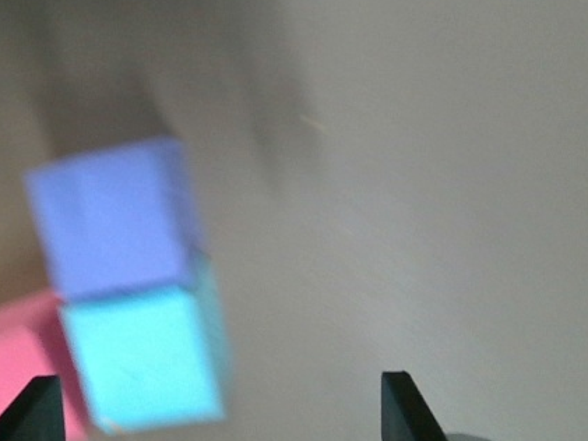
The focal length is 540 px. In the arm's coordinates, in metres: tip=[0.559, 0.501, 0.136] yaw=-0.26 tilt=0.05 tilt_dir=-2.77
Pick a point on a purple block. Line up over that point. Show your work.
Purple block: at (109, 217)
Spot straight below the gripper: (247, 255)
Error right in the image ≈ -0.051 m
Error up in the image ≈ 0.038 m
Image right, in the arm's axes = (cos(yaw), sin(yaw)) = (cos(-0.26), sin(-0.26)) = (0.966, -0.257)
Image up, in the arm's axes = (-sin(yaw), cos(yaw)) = (0.257, 0.966)
Move = error right × image right + error up × image up = -0.051 × (0.966, -0.257) + 0.038 × (0.257, 0.966) = (-0.039, 0.050) m
Goal = tip + move = (0.559, 0.501) + (-0.039, 0.050) = (0.520, 0.551) m
Length of the move = √((-0.039)² + 0.050²) = 0.063 m
Already lined up (within 0.02 m)? 0.063 ≥ 0.02, so no
